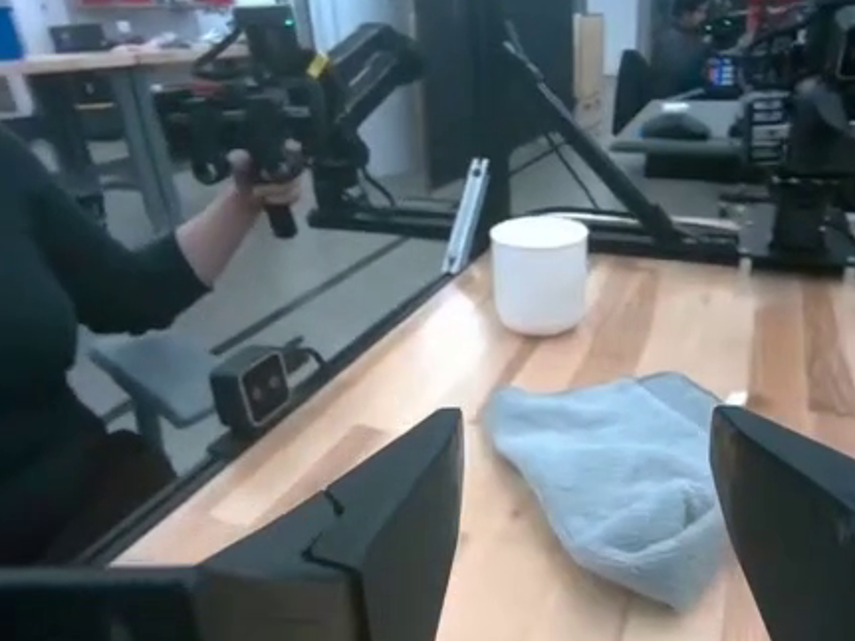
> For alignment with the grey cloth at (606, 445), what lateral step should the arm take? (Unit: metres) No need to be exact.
Right: 0.04m.
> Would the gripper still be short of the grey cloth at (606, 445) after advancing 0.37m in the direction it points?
No.
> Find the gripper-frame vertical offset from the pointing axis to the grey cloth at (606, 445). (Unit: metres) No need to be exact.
Down: 0.16m.
